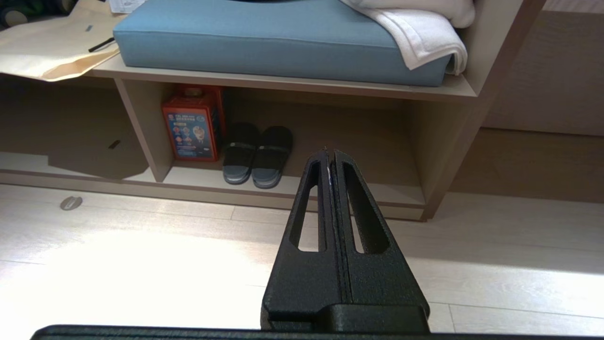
* **lens-to-point <98, 23> distance:** 85.7 centimeters
* **point <98, 23> distance from point <525, 294>:** 136.6 centimeters
* **nearer the camera, point <581, 147> or point <164, 68>:** point <164, 68>
* **dist point <174, 176> to point <164, 68>:** 35.9 centimeters
* **point <530, 48>/point <113, 310> farther from lens:** point <530, 48>
* **point <525, 294> depth:** 77.8 centimeters
* **point <174, 176> distance to camera:** 93.2 centimeters
